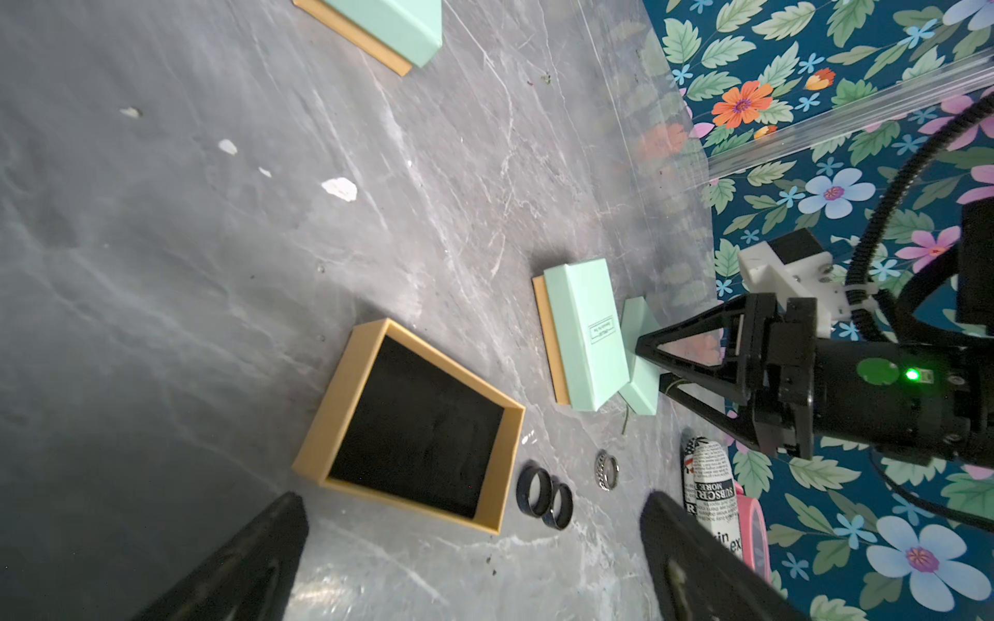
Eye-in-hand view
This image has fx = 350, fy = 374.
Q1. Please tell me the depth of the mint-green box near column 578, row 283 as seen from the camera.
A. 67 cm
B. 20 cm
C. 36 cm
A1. B. 20 cm

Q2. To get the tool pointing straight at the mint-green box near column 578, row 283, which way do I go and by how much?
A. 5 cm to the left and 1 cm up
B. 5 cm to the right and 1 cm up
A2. B. 5 cm to the right and 1 cm up

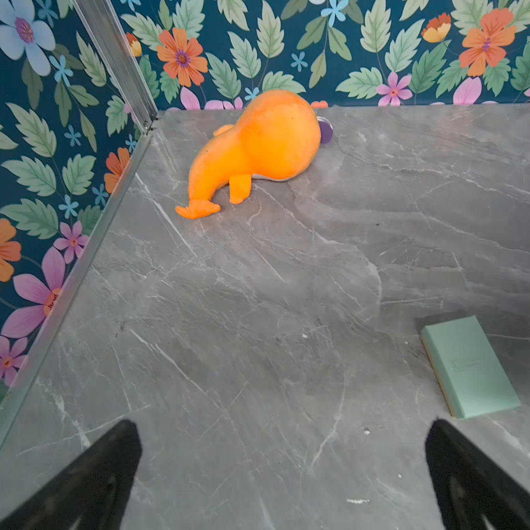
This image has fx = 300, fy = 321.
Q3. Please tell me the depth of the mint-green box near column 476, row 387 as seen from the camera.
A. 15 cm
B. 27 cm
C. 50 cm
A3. B. 27 cm

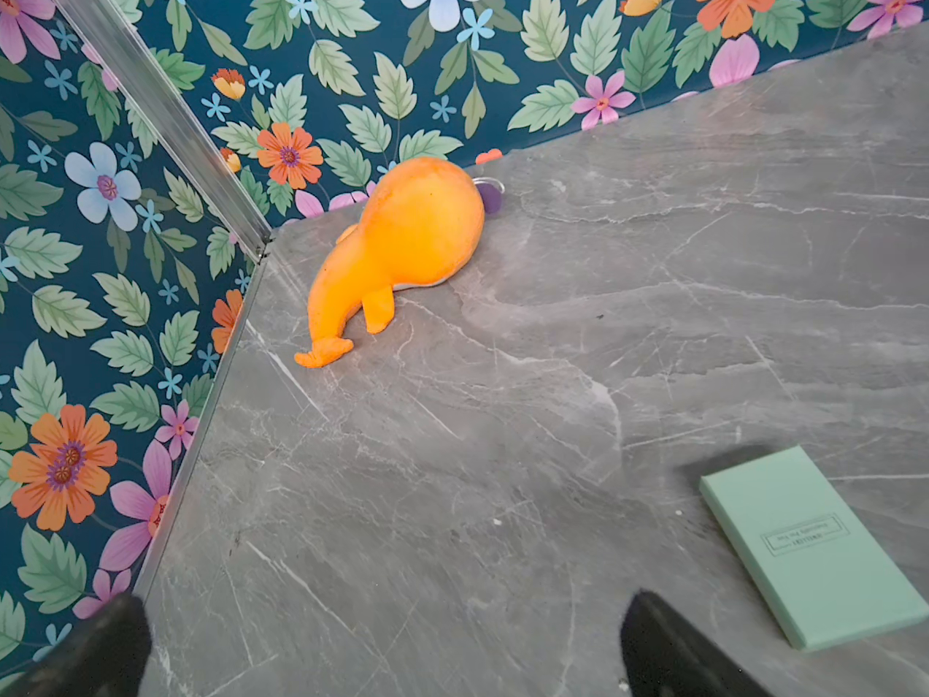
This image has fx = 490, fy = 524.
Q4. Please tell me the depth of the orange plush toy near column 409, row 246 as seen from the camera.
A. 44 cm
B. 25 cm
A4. A. 44 cm

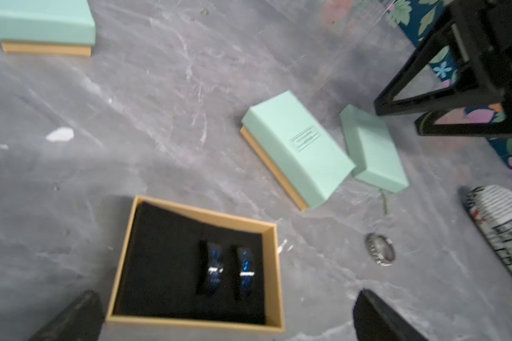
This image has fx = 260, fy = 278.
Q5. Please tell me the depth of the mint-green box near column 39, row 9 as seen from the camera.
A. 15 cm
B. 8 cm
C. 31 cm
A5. A. 15 cm

